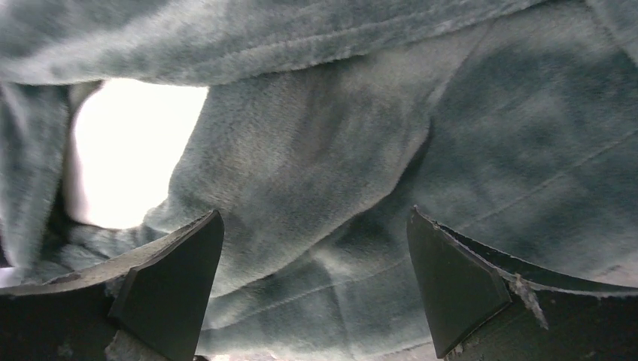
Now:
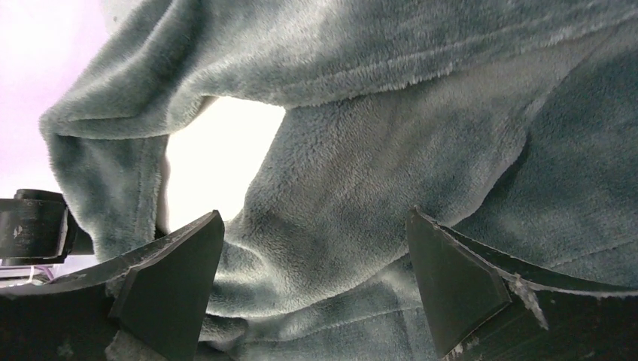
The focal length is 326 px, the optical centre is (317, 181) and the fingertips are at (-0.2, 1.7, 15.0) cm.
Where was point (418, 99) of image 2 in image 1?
[333, 84]
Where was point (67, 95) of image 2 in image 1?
out of view
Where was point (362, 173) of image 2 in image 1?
[284, 154]
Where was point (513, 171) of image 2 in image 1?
[423, 151]
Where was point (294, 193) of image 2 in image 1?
[217, 174]
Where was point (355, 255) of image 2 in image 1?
[282, 236]
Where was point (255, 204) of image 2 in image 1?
[178, 186]
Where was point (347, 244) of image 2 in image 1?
[273, 226]
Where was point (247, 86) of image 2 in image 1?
[159, 66]
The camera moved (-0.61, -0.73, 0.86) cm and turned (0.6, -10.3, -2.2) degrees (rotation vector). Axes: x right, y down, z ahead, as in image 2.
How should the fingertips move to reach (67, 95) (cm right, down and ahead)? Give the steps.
In image 1: out of view, so can't triangulate
Estimated depth ≈ 18.8 cm
Right of the camera ≈ -14.6 cm
Down from the camera ≈ -5.1 cm
Offset = (right, down, depth) - fingertips = (-14.6, -5.1, 18.8) - (-0.2, 1.7, 15.0) = (-14.4, -6.8, 3.8) cm
Between the fingers? no
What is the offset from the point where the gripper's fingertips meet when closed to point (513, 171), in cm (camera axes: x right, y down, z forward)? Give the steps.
In image 1: (423, 151)
Lens distortion: small, but the shift is too small to rely on once the turn is undone
Estimated depth ≈ 16.7 cm
Right of the camera = (x - centre x) * depth / focal length = (513 - 317) * 16.7 / 326 = 10.0 cm
Down from the camera = (y - centre y) * depth / focal length = (171 - 181) * 16.7 / 326 = -0.5 cm
Offset = (right, down, depth) - fingertips = (10.0, -0.5, 16.7) - (-0.2, 1.7, 15.0) = (10.2, -2.2, 1.7) cm
Between the fingers? no
